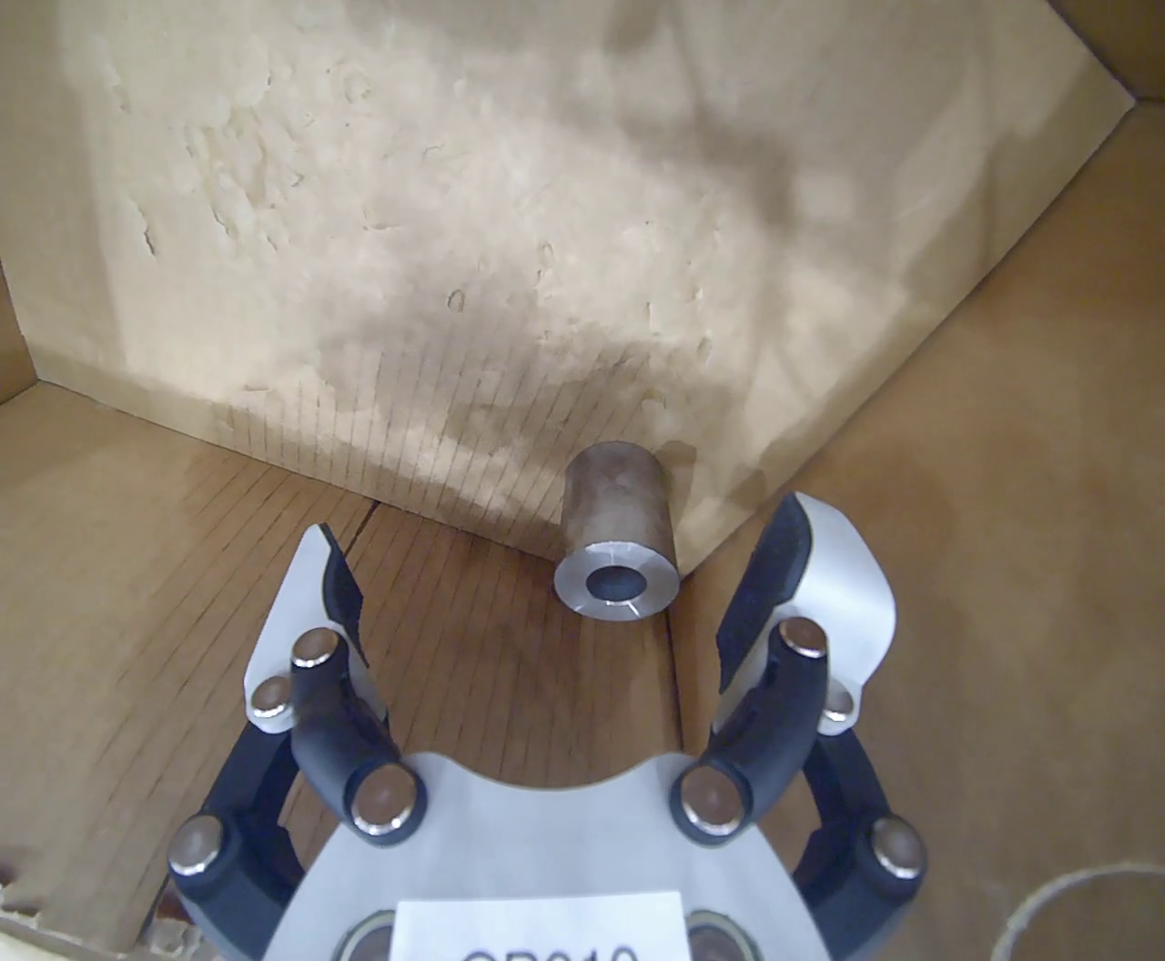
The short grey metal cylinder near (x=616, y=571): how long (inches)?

Approximately 2.4 in.

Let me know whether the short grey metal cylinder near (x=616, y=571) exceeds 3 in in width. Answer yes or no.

no

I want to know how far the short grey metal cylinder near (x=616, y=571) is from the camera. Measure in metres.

Estimated at 0.138 m.

